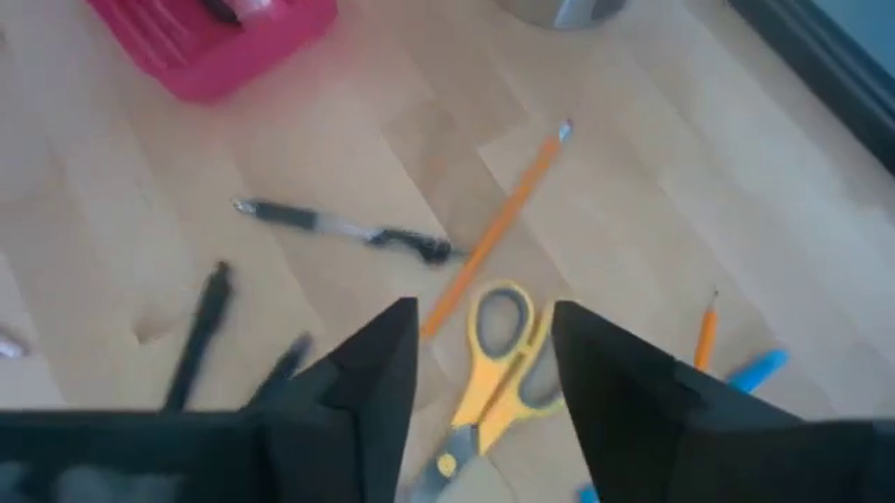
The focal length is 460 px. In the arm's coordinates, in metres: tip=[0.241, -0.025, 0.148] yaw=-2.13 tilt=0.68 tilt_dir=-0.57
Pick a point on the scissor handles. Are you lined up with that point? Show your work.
Scissor handles: at (498, 348)
Spot straight below the gripper: (464, 366)
Gap right in the picture ≈ 0.018 m
Gap up in the picture ≈ 0.009 m
Picture right, in the arm's axes = (cos(yaw), sin(yaw)) = (cos(-2.13), sin(-2.13)) = (-0.531, -0.848)
Picture up, in the arm's axes = (-sin(yaw), cos(yaw)) = (0.848, -0.531)
Move = gap right × picture right + gap up × picture up = 0.018 × (-0.531, -0.848) + 0.009 × (0.848, -0.531) = (-0.002, -0.020) m
Target = tip + move = (0.241, -0.025) + (-0.002, -0.020) = (0.239, -0.045) m
Distance to move = √((-0.002)² + (-0.020)²) = 0.02010 m
Lined up (within 0.02 m)? 0.02010 ≥ 0.02, so no
